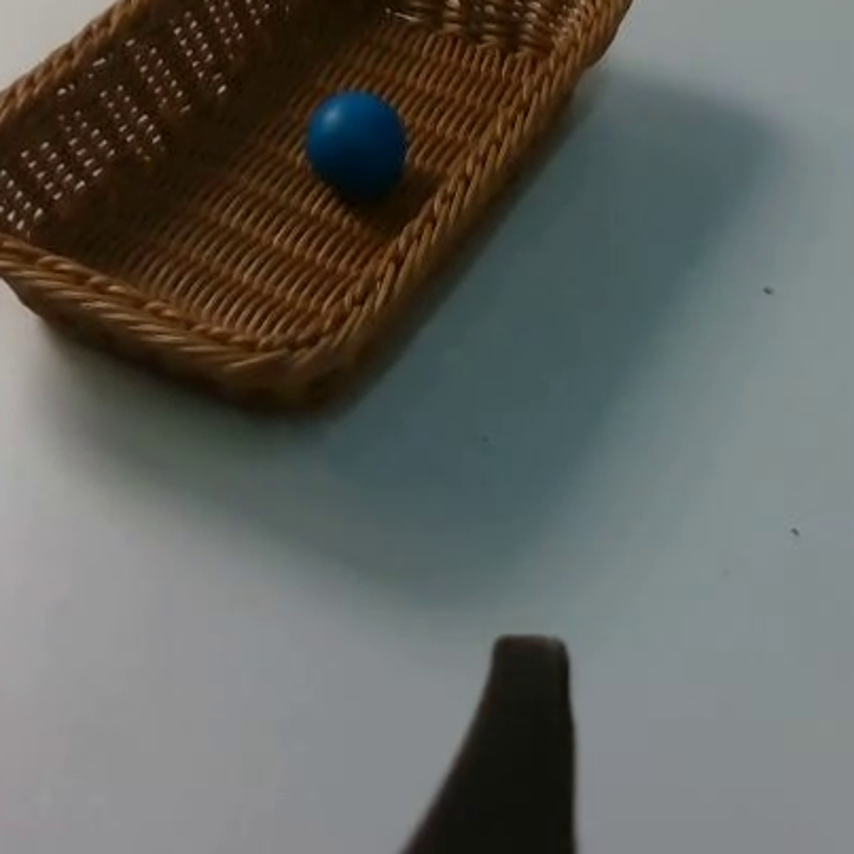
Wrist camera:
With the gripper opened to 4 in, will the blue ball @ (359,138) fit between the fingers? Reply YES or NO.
YES
